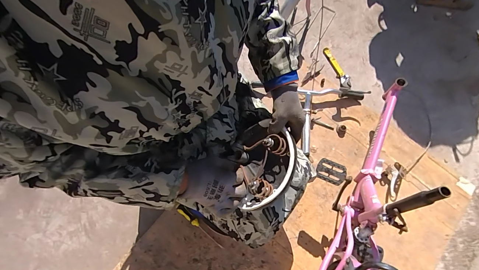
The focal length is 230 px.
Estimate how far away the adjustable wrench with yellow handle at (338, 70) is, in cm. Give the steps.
Edges: (327, 47), (348, 89)
Physical size across the line of sight ~ 23.5 cm
Apparent size = sqrt((348 - 327)**2 + (89 - 47)**2) = 47 px
Distance from the camera = focal length * physical size / apparent size = 230 * 23.5 / 47 = 115.0 cm
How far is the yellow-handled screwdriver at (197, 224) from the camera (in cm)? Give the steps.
Edges: (177, 206), (224, 248)
Physical size across the line of sight ~ 25.3 cm
Apparent size = sqrt((224 - 177)**2 + (248 - 206)**2) = 63 px
Distance from the camera = focal length * physical size / apparent size = 230 * 25.3 / 63 = 92.4 cm
